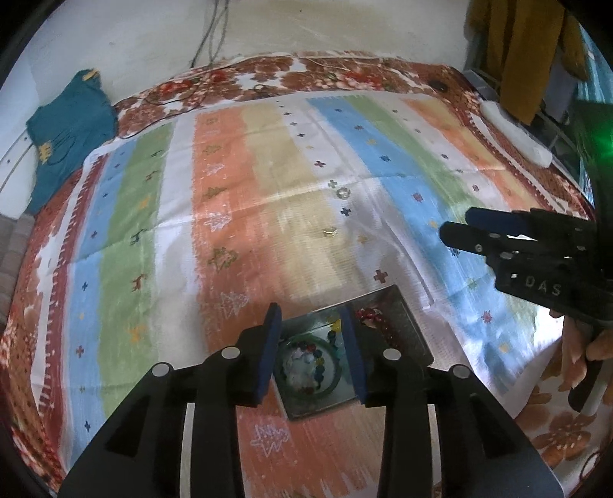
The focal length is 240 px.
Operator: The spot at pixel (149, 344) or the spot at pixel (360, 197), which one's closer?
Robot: The spot at pixel (149, 344)
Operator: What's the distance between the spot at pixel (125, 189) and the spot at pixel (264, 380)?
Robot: 0.514 meters
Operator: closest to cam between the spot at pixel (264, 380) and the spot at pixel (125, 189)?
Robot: The spot at pixel (264, 380)
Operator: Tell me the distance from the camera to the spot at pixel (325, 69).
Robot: 0.674 meters
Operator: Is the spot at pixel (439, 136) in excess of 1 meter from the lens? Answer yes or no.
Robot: No
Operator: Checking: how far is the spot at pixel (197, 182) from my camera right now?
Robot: 0.378 meters
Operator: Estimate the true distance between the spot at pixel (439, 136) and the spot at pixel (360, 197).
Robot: 0.406 meters
